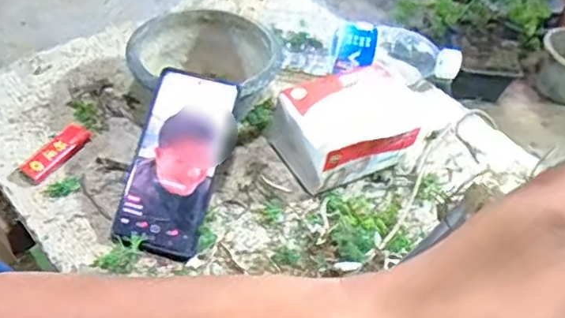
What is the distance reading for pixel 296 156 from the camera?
0.59 metres

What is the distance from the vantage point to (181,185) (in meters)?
0.53

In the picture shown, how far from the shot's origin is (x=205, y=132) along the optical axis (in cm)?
53.1

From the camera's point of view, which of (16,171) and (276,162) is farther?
(276,162)

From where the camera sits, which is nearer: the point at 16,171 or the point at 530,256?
the point at 530,256

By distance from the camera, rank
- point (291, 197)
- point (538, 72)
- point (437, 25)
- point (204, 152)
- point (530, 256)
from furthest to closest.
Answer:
point (538, 72)
point (437, 25)
point (291, 197)
point (204, 152)
point (530, 256)

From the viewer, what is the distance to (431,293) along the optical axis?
0.573ft

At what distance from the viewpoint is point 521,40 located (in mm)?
1702

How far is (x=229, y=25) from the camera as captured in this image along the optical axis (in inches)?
26.02

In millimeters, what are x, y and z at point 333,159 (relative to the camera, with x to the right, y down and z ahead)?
(45, 1, 554)

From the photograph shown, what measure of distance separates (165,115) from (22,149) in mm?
156

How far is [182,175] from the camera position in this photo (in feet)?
1.74

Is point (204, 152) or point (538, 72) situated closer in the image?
point (204, 152)

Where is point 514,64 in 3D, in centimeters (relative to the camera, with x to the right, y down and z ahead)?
(61.4, -24.9, 171.6)

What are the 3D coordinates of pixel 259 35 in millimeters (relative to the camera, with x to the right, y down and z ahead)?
(-26, -129, 643)

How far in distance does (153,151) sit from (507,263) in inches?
16.26

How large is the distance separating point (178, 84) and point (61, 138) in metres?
0.14

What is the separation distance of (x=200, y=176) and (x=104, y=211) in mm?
99

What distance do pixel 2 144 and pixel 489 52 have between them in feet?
4.65

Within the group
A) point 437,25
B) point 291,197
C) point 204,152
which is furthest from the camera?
point 437,25

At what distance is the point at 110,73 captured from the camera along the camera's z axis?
0.67 metres

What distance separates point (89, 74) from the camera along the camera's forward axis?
2.183ft

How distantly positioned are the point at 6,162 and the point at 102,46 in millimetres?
209
